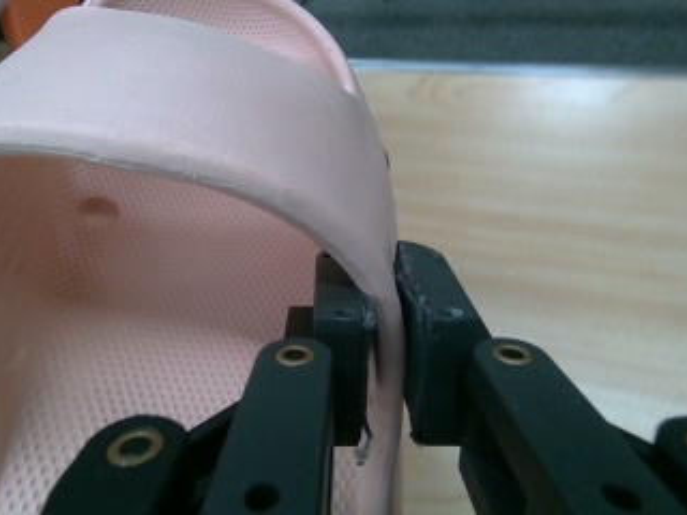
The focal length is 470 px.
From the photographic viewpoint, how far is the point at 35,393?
13.1 centimetres

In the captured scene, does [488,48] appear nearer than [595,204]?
No

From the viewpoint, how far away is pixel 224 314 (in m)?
0.165

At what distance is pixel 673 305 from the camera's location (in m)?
0.219

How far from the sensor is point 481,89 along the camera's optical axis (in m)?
0.301

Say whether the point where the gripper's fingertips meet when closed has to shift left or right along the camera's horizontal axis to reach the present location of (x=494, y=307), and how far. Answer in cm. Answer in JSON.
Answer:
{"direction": "right", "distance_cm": 6.9}

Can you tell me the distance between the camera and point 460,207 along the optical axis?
26.6 cm

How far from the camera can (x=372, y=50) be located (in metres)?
1.275

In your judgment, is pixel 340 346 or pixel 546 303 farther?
pixel 546 303

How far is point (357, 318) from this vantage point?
0.078 m

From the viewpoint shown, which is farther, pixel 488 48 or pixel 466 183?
pixel 488 48

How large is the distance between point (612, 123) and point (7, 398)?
309 mm

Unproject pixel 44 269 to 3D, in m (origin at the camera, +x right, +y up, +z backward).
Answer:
(-0.097, -0.004, -0.150)

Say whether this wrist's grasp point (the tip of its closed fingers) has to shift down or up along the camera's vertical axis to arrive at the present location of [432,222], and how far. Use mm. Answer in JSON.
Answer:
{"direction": "up", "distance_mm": 27}

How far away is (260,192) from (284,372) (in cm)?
2.9

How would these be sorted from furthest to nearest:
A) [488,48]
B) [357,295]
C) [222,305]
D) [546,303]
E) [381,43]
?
[381,43], [488,48], [546,303], [222,305], [357,295]

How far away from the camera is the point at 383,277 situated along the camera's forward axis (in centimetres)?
8.7

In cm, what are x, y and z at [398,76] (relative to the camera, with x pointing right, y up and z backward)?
(3.8, 12.5, -32.2)

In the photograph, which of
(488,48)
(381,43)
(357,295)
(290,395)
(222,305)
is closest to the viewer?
(290,395)

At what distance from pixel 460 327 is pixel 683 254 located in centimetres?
21.1

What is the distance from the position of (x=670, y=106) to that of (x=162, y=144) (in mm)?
298

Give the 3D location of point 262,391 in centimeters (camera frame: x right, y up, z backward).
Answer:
(-1.1, -1.8, -6.4)

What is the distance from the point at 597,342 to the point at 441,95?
0.179 metres

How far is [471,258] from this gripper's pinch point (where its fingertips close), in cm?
15.1

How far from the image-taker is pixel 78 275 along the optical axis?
16.2cm

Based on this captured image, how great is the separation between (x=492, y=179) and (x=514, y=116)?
0.157ft

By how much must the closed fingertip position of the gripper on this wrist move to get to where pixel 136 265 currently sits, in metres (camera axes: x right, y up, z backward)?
(-0.082, 0.004, -0.055)
